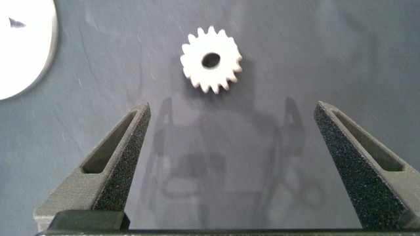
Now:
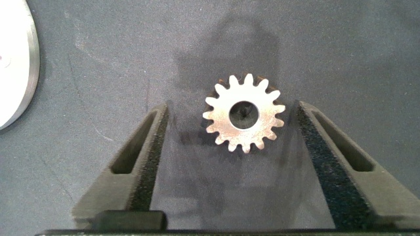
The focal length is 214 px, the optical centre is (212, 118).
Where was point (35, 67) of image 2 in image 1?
[54, 37]
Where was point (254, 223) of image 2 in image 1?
[230, 164]
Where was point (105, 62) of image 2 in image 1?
[108, 33]
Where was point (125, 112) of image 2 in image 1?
[124, 72]
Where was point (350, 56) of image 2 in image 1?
[292, 20]
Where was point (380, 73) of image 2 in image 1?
[315, 33]
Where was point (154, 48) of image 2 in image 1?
[146, 20]
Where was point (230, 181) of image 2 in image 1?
[208, 127]
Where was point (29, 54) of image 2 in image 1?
[50, 26]
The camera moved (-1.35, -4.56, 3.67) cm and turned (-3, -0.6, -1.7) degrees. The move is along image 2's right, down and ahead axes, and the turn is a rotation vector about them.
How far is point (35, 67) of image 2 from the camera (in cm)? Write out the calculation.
Same point in image 1: (54, 37)
Lens distortion: small
With the camera's turn undone = (54, 37) rotated by (3, 0.6, 1.7) degrees = (57, 20)
Parallax in y = 20 - 67 = -47 px
Pixels from centre = 20 - 118 = -98 px
Depth = (focal length · move down - pixels from centre · move ahead) / parallax = (214 · (-4.56) - (-98) · 3.67) / (-47) = (-975.84 - (-359.66)) / (-47) = -616.18 / (-47) = 13.1 cm
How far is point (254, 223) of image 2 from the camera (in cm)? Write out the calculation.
Same point in image 1: (230, 164)
Lens distortion: small
With the camera's turn undone = (230, 164) rotated by (3, 0.6, 1.7) degrees = (231, 153)
Parallax in y = 153 - 223 = -70 px
Pixels from centre = 153 - 118 = 35 px
Depth = (focal length · move down - pixels from centre · move ahead) / parallax = (214 · (-4.56) - 35 · 3.67) / (-70) = (-975.84 - 128.45) / (-70) = -1104.29 / (-70) = 15.8 cm
